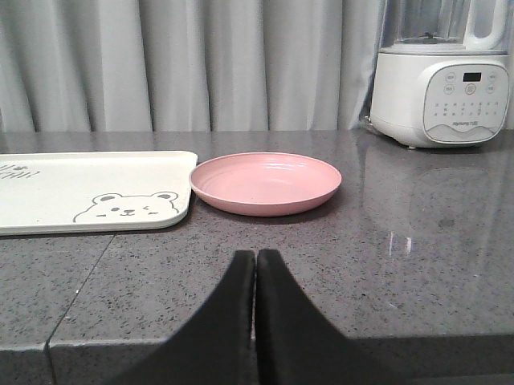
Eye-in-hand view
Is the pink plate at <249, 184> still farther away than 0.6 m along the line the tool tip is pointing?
Nope
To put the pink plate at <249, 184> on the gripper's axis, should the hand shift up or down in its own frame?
Down
